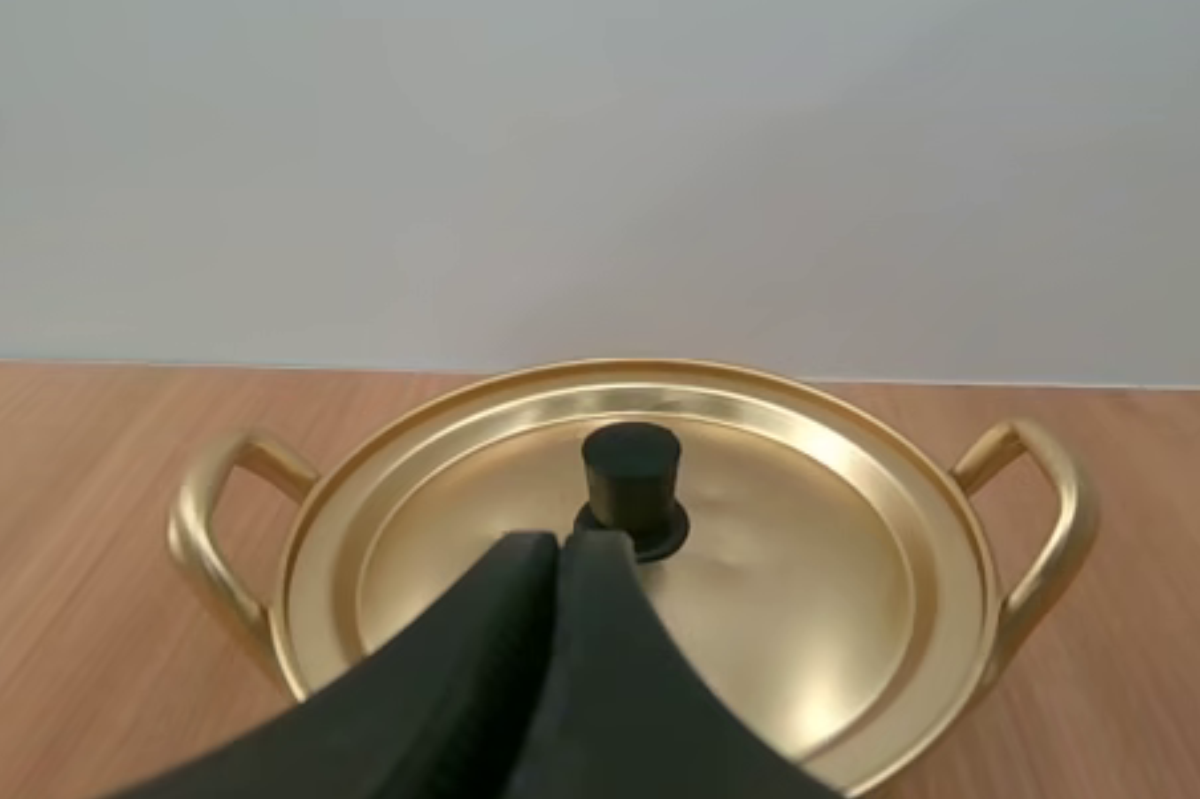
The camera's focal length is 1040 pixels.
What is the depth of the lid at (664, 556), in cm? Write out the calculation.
Physical size ≈ 16.6 cm
Edge pixels: (311, 494), (993, 614)
Size in the image = √((993 − 311)² + (614 − 494)²) = 692 px
Distance = focal length × physical size ÷ size in the image = 1040 × 16.6 ÷ 692 = 24.9 cm
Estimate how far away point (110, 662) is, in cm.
29.9
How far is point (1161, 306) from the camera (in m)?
0.434
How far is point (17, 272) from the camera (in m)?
0.423
